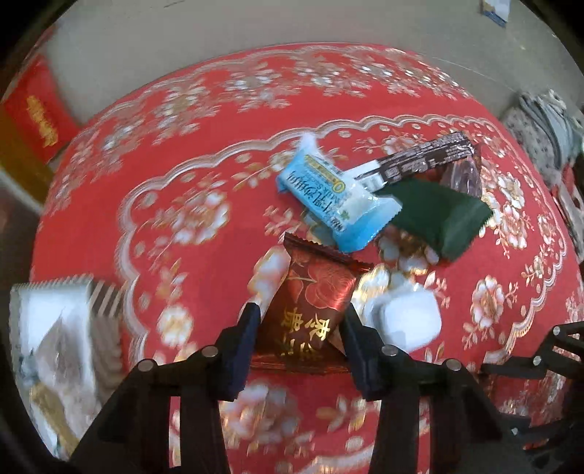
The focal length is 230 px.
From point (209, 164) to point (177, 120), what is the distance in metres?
0.109

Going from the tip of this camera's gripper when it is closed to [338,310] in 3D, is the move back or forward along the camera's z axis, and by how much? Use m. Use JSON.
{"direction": "back", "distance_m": 0.032}

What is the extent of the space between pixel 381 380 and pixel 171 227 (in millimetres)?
170

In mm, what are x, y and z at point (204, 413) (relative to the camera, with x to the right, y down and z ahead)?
(-25, 44, 45)

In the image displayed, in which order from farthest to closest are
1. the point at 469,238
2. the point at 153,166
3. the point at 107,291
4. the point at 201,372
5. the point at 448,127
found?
the point at 448,127 → the point at 153,166 → the point at 107,291 → the point at 469,238 → the point at 201,372

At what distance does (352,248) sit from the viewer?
5.48 inches

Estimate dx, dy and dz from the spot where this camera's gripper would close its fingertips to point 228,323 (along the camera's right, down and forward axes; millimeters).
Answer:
(-43, 11, 2)

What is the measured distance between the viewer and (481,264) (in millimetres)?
149

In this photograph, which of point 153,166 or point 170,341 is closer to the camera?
point 170,341

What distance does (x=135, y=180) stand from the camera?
0.578 ft

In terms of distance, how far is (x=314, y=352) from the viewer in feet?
0.303

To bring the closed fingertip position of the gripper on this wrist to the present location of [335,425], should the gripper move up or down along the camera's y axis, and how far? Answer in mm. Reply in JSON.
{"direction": "down", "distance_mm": 76}

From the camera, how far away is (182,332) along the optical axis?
129 mm

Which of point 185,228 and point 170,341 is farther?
point 185,228

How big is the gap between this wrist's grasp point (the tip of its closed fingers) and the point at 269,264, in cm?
3.5

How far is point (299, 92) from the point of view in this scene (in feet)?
0.740

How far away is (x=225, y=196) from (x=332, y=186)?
0.084m

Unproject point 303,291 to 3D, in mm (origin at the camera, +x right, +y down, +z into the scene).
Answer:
(3, 19, 105)

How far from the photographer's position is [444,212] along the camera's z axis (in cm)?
11.0

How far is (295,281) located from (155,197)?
0.152 metres

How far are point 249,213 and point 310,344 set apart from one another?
0.105 m

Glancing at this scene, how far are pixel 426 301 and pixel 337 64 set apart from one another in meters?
0.367

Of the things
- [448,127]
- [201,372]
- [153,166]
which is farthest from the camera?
[448,127]

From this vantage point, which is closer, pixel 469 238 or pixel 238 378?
pixel 238 378

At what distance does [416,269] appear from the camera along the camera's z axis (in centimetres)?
14.7

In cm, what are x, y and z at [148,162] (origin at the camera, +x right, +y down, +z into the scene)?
(-15.8, -9.3, 18.4)

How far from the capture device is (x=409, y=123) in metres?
0.210
